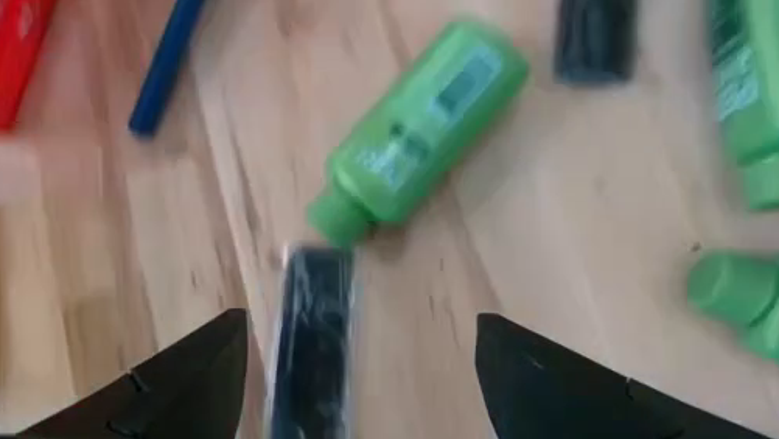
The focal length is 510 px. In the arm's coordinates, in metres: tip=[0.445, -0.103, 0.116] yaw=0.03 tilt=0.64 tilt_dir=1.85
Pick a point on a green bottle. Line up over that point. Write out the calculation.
Green bottle: pixel (415, 128)
Where the gripper would land: (388, 366)
Gap right in the picture ≈ 0.015 m
Gap up in the picture ≈ 0.080 m
Picture right, in the arm's axes = (cos(yaw), sin(yaw)) = (cos(0.03), sin(0.03)) = (1.000, 0.030)
Picture up, in the arm's axes = (-sin(yaw), cos(yaw)) = (-0.030, 1.000)
Move = gap right * picture right + gap up * picture up = 0.015 * (1.000, 0.030) + 0.080 * (-0.030, 1.000) = (0.013, 0.080) m
New position = tip + move = (0.445, -0.103) + (0.013, 0.080) = (0.458, -0.023) m
Length of the move = sqrt(0.013^2 + 0.080^2) = 0.081 m
Lined up already (within 0.02 m)? 0.081 >= 0.02, so no
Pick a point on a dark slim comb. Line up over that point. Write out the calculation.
Dark slim comb: pixel (314, 379)
Where the gripper would land: (388, 366)
Gap right in the picture ≈ -0.028 m
Gap up in the picture ≈ -0.004 m
Picture right, in the arm's axes = (cos(yaw), sin(yaw)) = (cos(0.03), sin(0.03)) = (1.000, 0.030)
Picture up, in the arm's axes = (-sin(yaw), cos(yaw)) = (-0.030, 1.000)
Move = gap right * picture right + gap up * picture up = -0.028 * (1.000, 0.030) + (-0.004) * (-0.030, 1.000) = (-0.028, -0.005) m
New position = tip + move = (0.445, -0.103) + (-0.028, -0.005) = (0.417, -0.108) m
Length of the move = sqrt((-0.028)^2 + (-0.005)^2) = 0.028 m
Lined up already (within 0.02 m)? 0.028 >= 0.02, so no
